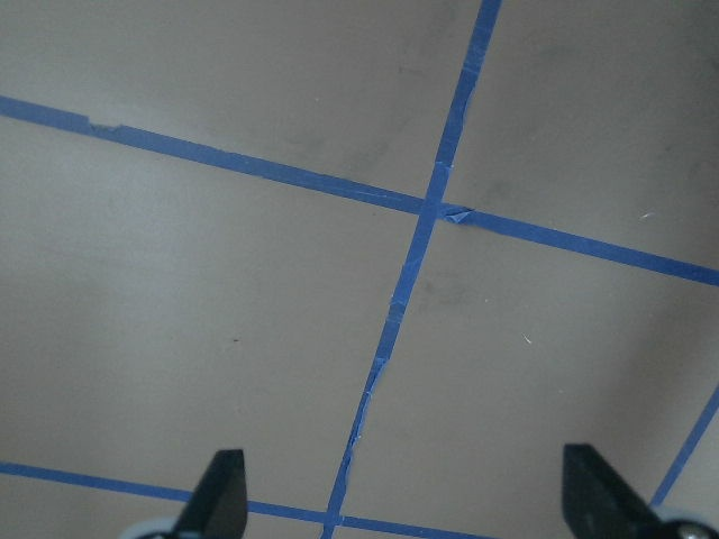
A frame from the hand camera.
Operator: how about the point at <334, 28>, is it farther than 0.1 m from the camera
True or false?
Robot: true
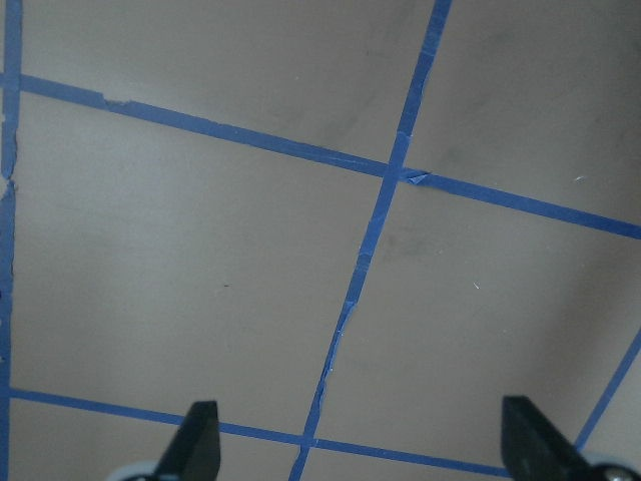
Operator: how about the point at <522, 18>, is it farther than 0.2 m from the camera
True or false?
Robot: true
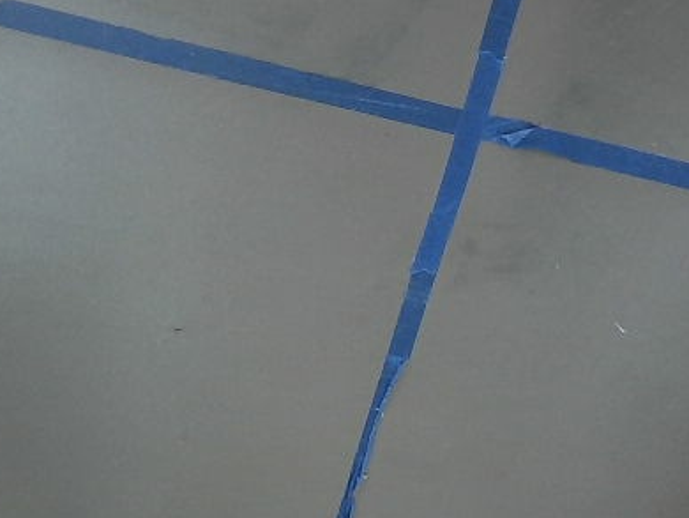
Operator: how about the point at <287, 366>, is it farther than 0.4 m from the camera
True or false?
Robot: false
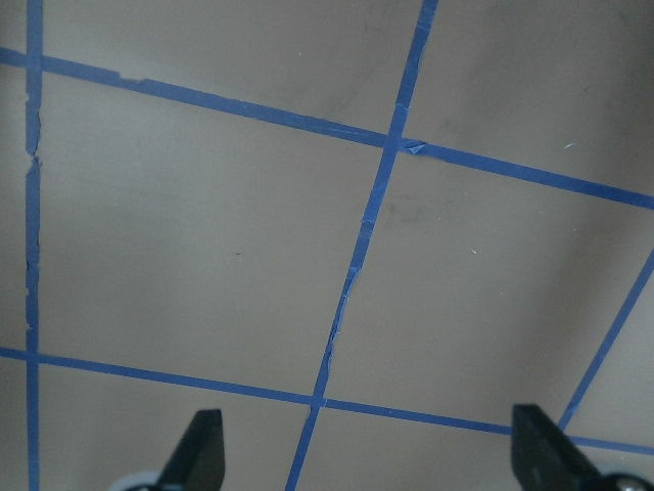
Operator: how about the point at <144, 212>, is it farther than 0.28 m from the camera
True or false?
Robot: true
